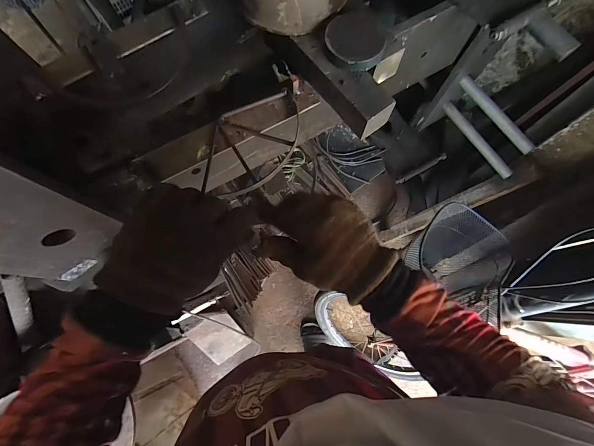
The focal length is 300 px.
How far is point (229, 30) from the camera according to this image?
0.576 meters

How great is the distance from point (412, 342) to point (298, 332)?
1012 millimetres

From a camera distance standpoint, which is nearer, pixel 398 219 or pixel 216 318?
pixel 216 318

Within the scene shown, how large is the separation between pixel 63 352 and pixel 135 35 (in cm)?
45.4

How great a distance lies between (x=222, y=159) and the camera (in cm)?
55.5

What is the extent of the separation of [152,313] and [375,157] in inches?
36.17

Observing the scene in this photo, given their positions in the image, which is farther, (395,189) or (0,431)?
(395,189)

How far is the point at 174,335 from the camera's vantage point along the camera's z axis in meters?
1.033

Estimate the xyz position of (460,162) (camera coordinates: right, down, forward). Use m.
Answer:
(0.626, -0.229, 1.149)

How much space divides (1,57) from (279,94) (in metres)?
0.408

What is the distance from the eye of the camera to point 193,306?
104.6 cm

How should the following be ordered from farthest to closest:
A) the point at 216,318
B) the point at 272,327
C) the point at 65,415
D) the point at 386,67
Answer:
the point at 272,327, the point at 216,318, the point at 386,67, the point at 65,415

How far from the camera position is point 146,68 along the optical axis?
1.697 ft

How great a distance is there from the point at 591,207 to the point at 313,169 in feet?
2.489

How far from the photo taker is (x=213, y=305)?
105.1 centimetres

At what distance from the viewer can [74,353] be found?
0.242m

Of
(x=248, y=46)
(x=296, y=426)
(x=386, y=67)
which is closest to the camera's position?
(x=296, y=426)

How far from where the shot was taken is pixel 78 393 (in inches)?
9.41

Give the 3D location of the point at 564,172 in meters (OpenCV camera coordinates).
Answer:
(0.710, -0.133, 0.794)

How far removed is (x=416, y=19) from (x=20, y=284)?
67.4cm

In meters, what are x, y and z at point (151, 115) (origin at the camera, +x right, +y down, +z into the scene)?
(-0.288, -0.213, 0.606)

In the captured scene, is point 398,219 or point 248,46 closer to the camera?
point 248,46

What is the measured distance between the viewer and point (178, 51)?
514mm
